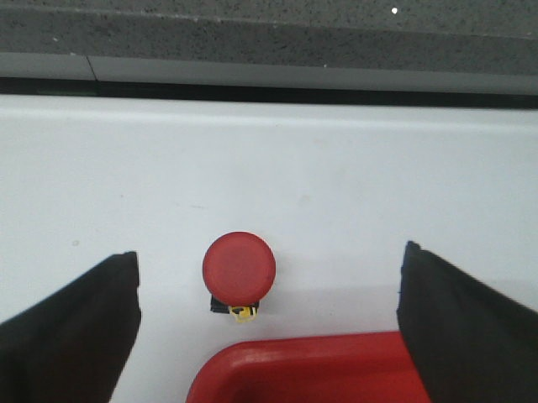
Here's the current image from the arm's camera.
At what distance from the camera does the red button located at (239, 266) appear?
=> I'd say 21.4 centimeters.
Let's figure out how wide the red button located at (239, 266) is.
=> Around 3.8 centimeters, I'd say.
